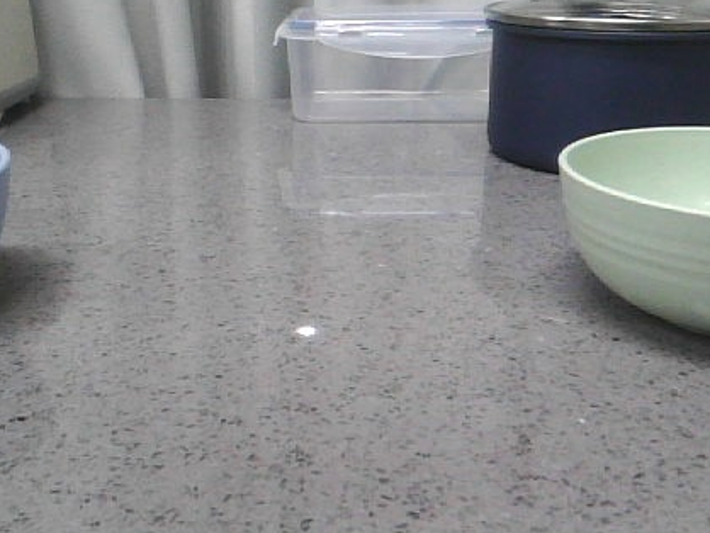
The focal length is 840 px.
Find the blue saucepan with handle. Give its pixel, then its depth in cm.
(598, 56), 47.3 cm
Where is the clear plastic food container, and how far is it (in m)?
(401, 65), 0.817 m
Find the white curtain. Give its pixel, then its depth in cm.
(135, 4), 78.9 cm
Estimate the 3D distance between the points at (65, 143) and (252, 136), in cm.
16.9
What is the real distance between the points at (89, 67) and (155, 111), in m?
0.095
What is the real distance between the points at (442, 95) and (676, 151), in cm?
43.5
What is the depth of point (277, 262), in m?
0.246
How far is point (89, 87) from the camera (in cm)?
74.5
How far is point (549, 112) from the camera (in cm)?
49.7
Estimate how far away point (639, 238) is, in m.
0.276
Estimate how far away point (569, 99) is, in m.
0.487
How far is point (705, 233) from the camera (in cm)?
26.0
